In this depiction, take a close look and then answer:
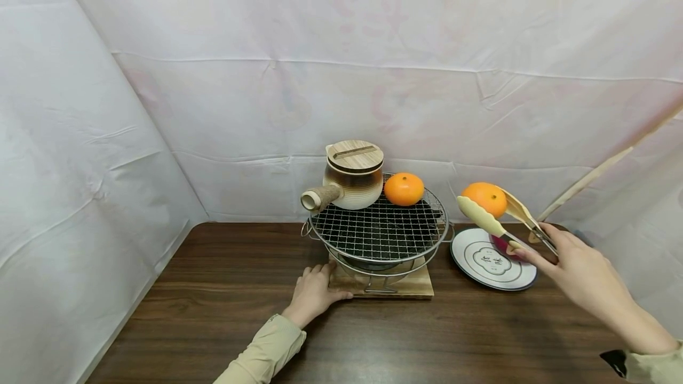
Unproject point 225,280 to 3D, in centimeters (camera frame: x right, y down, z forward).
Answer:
(-26.4, 22.0, 55.4)

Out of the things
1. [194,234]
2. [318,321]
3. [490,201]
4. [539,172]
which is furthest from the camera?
[194,234]

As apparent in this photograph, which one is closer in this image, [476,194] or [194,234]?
[476,194]

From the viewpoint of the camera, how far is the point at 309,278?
1.528 feet

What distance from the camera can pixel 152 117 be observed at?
455 mm

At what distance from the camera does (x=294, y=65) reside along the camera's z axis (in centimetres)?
40.0

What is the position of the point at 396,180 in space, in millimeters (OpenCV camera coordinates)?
(101, -23, 472)

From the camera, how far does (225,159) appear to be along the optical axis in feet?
1.724

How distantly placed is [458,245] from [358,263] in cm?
26.3

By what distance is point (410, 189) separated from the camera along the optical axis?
0.468 metres

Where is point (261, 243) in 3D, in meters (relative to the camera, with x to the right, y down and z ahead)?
(-0.209, 0.148, 0.632)

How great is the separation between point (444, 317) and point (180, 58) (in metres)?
0.673

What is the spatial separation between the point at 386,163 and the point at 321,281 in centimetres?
30.1

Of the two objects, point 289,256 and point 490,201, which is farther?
point 289,256

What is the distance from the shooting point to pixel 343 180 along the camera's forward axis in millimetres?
440

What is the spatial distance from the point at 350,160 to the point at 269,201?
0.986ft

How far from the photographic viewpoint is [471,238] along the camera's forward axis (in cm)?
61.0

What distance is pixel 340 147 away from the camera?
446 mm

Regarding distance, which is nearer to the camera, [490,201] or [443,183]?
[490,201]

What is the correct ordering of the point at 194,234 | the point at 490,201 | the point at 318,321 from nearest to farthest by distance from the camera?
the point at 490,201 → the point at 318,321 → the point at 194,234

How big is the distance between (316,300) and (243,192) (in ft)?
1.105

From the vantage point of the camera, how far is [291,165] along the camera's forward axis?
1.768 feet

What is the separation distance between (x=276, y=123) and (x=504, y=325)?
0.597 metres
